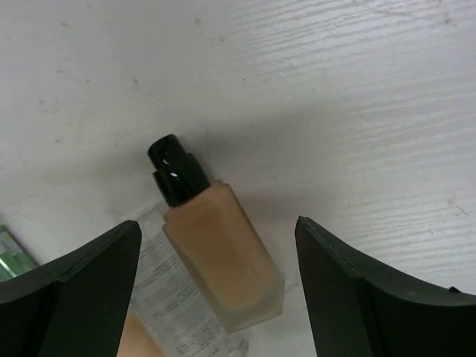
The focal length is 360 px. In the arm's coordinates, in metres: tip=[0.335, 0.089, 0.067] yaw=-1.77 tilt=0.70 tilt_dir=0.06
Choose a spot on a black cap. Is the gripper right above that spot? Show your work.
Black cap: at (180, 178)
Spot straight below the gripper: (224, 217)
Error right in the picture ≈ -0.021 m
Error up in the picture ≈ 0.017 m
Picture right, in the arm's axes = (cos(yaw), sin(yaw)) = (cos(-1.77), sin(-1.77)) = (-0.198, -0.980)
Picture up, in the arm's axes = (-sin(yaw), cos(yaw)) = (0.980, -0.198)
Move = error right · picture right + error up · picture up = -0.021 · (-0.198, -0.980) + 0.017 · (0.980, -0.198) = (0.021, 0.017) m
New position = tip + move = (0.335, 0.089) + (0.021, 0.017) = (0.356, 0.106) m
Distance to move = √(0.021² + 0.017²) = 0.027 m
Lined up (within 0.02 m)? 0.027 ≥ 0.02, so no
